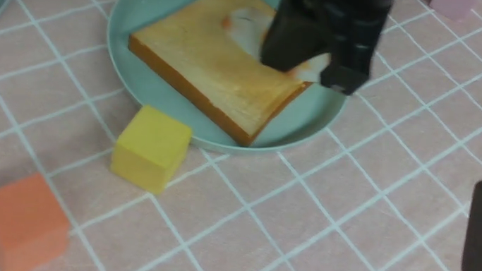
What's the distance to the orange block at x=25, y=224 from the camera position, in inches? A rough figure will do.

The camera's distance to the orange block at x=25, y=224 comes out to 13 inches.

